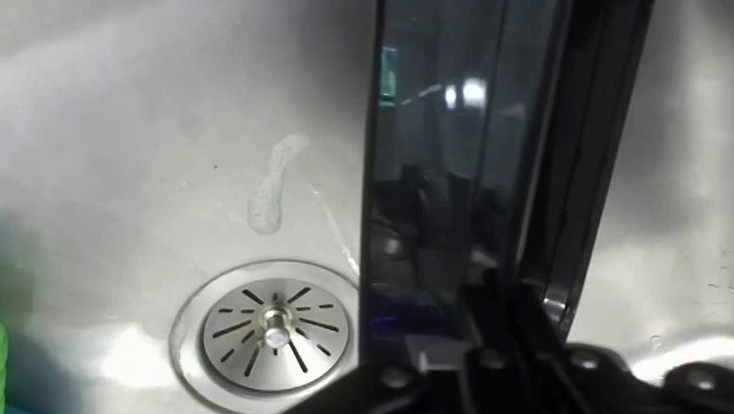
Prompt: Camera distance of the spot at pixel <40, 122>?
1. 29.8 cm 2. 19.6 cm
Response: 1. 29.8 cm

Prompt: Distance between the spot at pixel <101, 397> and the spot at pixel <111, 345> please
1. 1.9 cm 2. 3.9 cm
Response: 2. 3.9 cm

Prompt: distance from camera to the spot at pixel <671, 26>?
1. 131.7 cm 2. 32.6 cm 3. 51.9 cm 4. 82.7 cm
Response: 2. 32.6 cm

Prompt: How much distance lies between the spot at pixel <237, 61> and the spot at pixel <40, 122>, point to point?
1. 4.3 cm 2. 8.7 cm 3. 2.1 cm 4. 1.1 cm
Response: 2. 8.7 cm

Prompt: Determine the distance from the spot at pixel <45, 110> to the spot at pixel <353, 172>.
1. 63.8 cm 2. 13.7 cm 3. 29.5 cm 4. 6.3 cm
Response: 2. 13.7 cm

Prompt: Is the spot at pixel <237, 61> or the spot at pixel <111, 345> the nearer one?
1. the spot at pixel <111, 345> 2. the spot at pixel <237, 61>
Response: 2. the spot at pixel <237, 61>

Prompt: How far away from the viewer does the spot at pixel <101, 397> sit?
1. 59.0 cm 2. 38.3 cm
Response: 2. 38.3 cm

